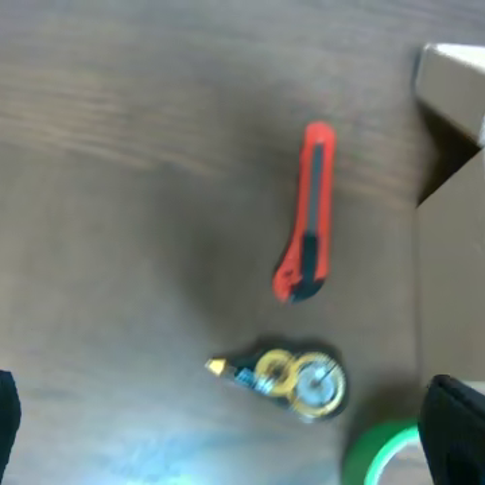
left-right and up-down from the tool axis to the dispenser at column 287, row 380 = 0.052 m to the right, then 0.153 m down
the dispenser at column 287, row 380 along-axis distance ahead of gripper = 0.167 m
